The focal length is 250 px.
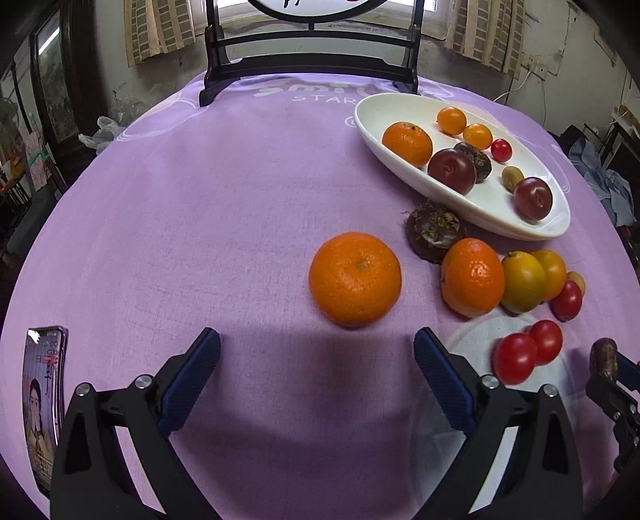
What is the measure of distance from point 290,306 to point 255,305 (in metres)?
0.019

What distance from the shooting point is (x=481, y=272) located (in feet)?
0.336

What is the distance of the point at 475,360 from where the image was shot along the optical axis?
0.366 ft

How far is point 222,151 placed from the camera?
21.1cm

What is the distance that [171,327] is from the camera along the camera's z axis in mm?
119

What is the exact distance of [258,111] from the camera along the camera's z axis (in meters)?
0.262

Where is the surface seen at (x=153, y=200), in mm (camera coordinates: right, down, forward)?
(-141, -55, 174)

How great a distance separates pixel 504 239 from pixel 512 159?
16.7 cm

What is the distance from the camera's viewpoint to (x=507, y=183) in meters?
0.185

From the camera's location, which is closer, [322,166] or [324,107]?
[322,166]

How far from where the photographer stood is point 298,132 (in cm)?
22.9

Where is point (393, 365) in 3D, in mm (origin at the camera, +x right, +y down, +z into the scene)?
(39, 51, 113)

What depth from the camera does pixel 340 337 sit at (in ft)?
0.398

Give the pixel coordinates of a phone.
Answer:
(42, 405)

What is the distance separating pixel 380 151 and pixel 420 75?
0.991 m

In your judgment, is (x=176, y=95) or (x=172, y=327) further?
(x=176, y=95)

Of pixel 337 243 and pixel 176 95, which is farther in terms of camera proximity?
pixel 176 95

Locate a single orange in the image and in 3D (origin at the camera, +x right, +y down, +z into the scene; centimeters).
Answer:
(355, 278), at (1.7, 0.6, 10.3)

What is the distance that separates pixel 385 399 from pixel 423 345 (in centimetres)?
3.3
